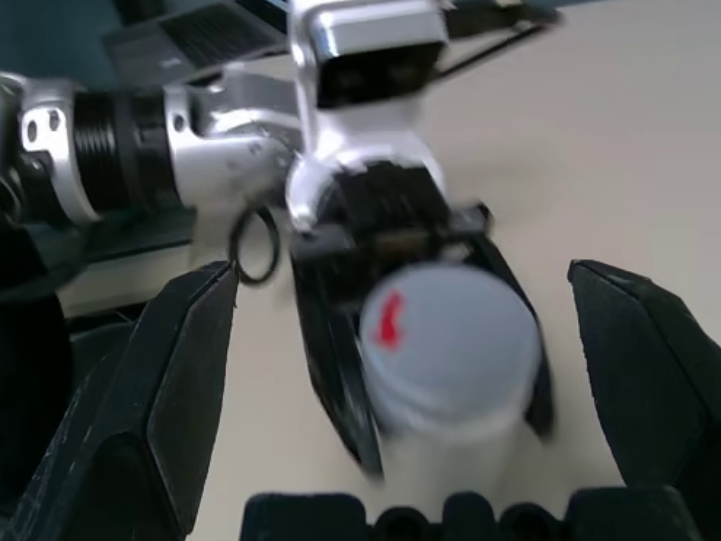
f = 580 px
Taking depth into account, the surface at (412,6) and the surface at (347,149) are 68 millimetres apart.
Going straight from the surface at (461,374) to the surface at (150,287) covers 1586 millimetres.
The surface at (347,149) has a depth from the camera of 247 millimetres.
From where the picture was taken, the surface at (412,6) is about 197 millimetres away.
